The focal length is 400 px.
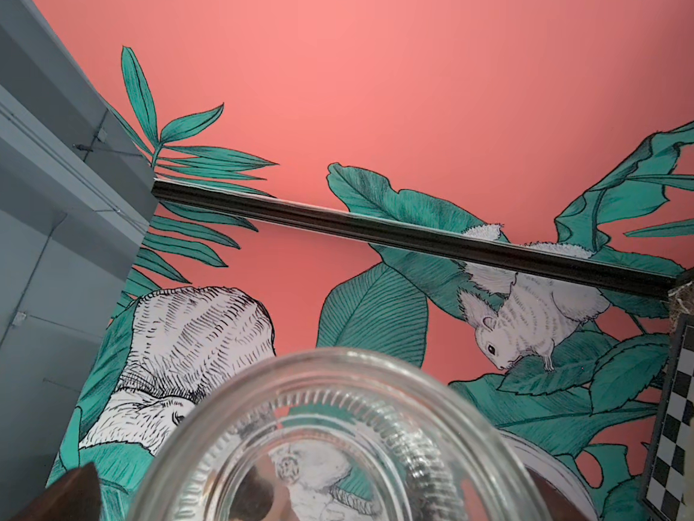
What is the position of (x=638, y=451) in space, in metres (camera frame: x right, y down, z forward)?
(0.426, 0.264, 0.666)

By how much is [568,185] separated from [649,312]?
1.020 feet

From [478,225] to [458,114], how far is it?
0.824 feet

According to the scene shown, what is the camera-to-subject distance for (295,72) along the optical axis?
48.3 cm

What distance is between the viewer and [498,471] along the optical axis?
9.7 cm

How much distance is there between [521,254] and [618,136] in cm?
28.9

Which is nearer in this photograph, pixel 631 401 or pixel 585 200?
pixel 585 200

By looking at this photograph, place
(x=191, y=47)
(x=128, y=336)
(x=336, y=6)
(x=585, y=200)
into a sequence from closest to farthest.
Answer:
1. (x=336, y=6)
2. (x=191, y=47)
3. (x=585, y=200)
4. (x=128, y=336)

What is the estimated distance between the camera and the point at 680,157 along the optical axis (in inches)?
18.72

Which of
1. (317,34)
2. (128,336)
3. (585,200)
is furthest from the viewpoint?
(128,336)

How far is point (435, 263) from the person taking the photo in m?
0.762

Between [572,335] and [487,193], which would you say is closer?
[487,193]

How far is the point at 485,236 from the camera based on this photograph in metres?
0.726

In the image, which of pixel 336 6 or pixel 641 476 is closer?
pixel 336 6

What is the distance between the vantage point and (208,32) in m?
0.456

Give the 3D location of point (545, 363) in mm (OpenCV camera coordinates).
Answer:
(314, 154, 705)

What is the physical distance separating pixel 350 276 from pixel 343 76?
36.3cm

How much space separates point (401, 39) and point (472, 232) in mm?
377

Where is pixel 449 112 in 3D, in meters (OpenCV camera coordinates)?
(0.116, -0.161, 0.490)

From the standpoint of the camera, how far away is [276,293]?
0.748m

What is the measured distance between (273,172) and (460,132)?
32.3 cm

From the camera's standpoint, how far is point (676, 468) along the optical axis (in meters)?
0.556

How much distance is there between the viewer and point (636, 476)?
2.154ft
